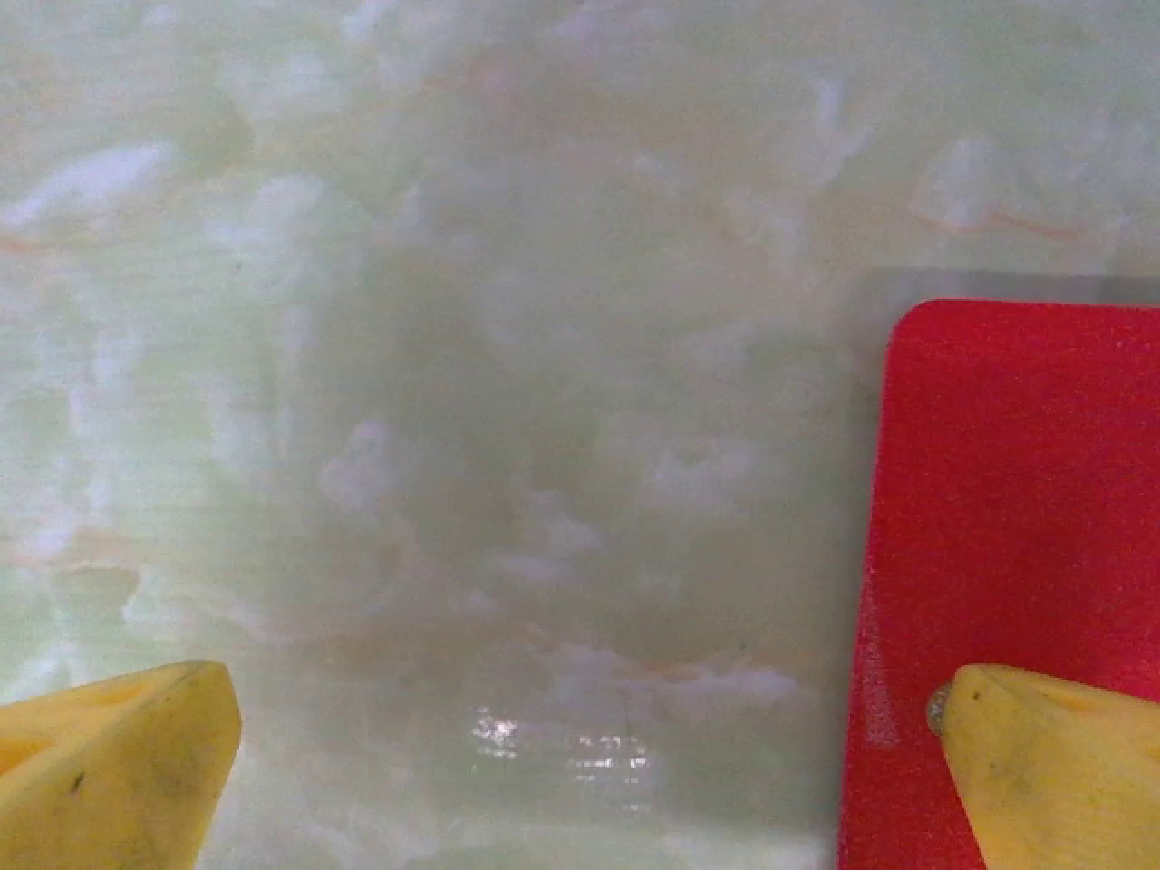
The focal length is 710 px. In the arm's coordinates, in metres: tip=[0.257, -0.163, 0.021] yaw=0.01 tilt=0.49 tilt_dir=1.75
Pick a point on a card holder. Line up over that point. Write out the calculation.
Card holder: pixel (1024, 526)
Going straight down, the gripper lands at: (594, 634)
Gap right in the picture ≈ 0.057 m
Gap up in the picture ≈ 0.018 m
Picture right, in the arm's axes = (cos(yaw), sin(yaw)) = (cos(0.01), sin(0.01)) = (1.000, 0.010)
Picture up, in the arm's axes = (-sin(yaw), cos(yaw)) = (-0.010, 1.000)
Move = gap right × picture right + gap up × picture up = 0.057 × (1.000, 0.010) + 0.018 × (-0.010, 1.000) = (0.057, 0.019) m
New position = tip + move = (0.257, -0.163) + (0.057, 0.019) = (0.314, -0.144) m
Length of the move = √(0.057² + 0.019²) = 0.060 m
Lined up before the move (within 0.02 m)? 0.060 ≥ 0.02, so no
